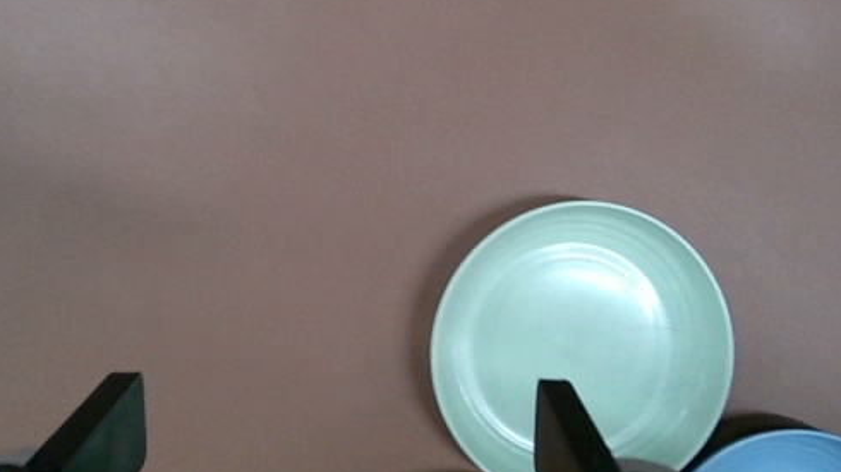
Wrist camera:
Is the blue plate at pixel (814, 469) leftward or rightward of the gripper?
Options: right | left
right
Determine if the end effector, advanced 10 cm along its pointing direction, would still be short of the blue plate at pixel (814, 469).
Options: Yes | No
Yes
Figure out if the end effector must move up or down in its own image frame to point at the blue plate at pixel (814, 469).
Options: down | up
down
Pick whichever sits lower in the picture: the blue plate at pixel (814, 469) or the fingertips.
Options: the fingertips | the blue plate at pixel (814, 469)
the blue plate at pixel (814, 469)
